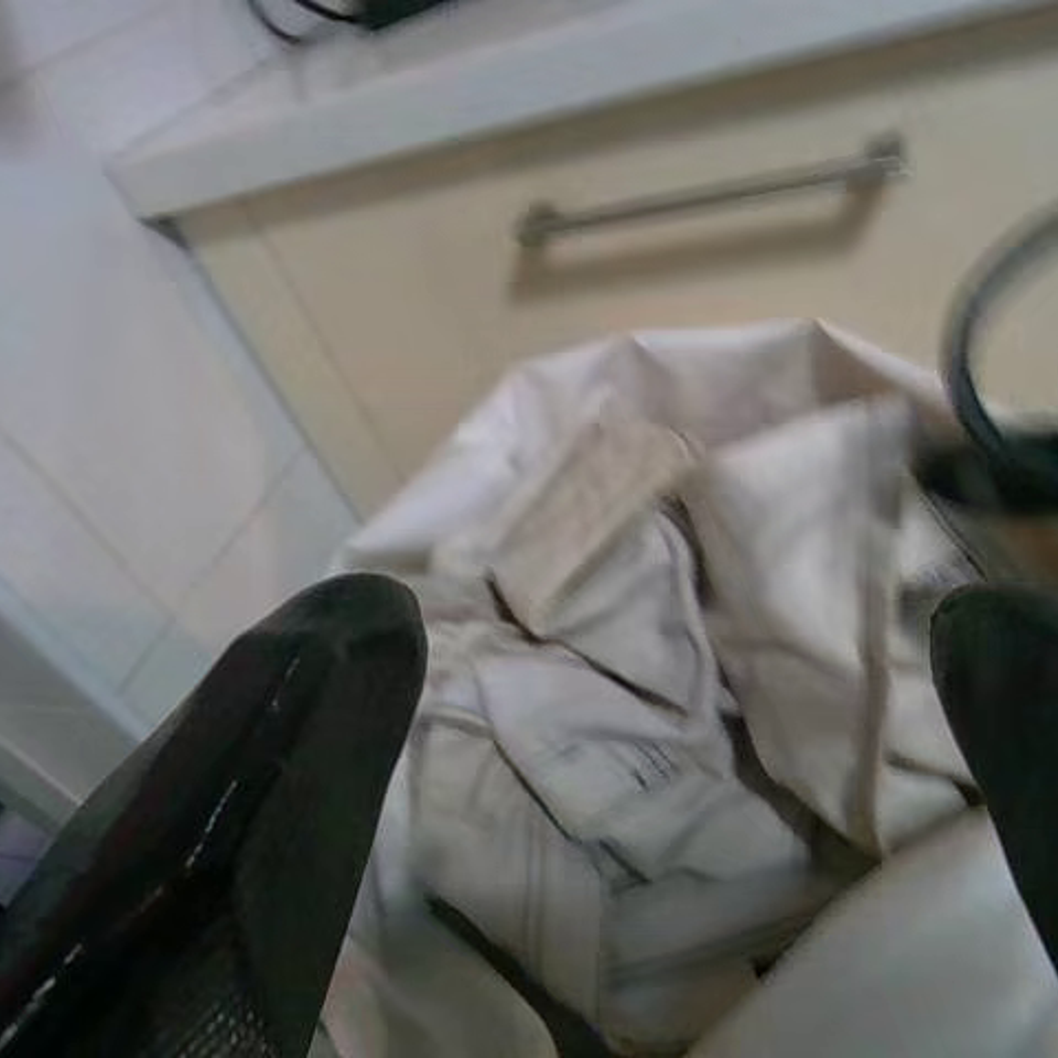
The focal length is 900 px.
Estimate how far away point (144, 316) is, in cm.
51.6
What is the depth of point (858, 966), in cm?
24.0
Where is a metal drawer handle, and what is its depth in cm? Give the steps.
Location: (543, 221)
Edges: (514, 230), (903, 155)
Span in the image = √((903 - 514)² + (230 - 155)²) = 396 px
True span ≈ 18.7 cm
Depth = focal length × true span / span in the image = 900 × 18.7 / 396 = 42.5 cm
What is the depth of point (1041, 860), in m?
0.082
